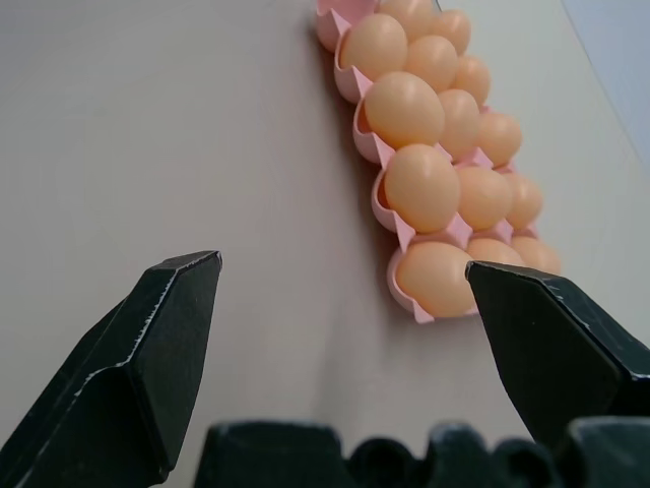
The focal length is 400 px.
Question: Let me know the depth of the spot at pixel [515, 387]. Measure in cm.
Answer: The camera is 8.1 cm from the spot at pixel [515, 387].

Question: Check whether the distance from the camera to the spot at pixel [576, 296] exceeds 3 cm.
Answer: yes

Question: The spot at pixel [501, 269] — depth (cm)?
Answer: 8.7 cm from the camera.

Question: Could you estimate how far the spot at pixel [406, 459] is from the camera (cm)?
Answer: Somewhere near 5.6 cm.

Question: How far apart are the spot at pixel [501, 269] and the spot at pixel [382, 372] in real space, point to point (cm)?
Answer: roughly 12.4 cm

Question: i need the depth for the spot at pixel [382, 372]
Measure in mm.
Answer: Looks like 196 mm.

